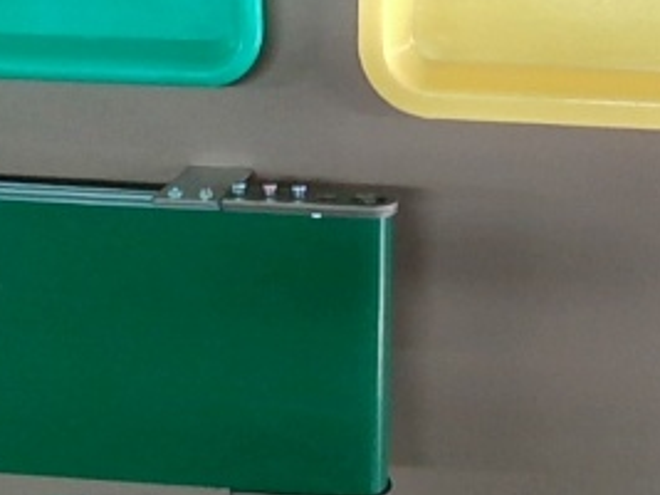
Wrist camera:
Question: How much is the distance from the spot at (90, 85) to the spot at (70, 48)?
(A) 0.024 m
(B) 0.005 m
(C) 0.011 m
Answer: (A)

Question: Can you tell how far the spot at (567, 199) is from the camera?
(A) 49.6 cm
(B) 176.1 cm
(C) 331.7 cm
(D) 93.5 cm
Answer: (A)

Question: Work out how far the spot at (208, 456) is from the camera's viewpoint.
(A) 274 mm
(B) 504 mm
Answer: (B)

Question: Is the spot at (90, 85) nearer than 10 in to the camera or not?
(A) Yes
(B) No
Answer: (B)

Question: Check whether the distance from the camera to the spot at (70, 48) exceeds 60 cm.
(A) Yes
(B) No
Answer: (B)

